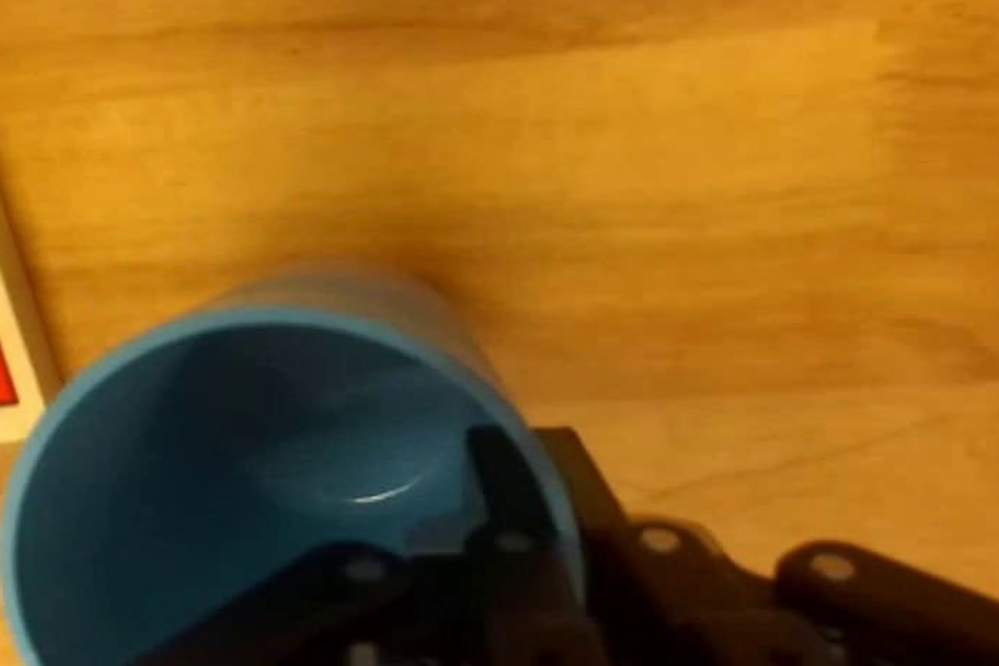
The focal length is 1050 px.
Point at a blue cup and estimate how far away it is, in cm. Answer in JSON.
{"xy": [253, 439], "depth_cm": 21.6}
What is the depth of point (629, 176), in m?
0.216
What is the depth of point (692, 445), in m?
0.238
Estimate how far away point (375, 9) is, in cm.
20.9
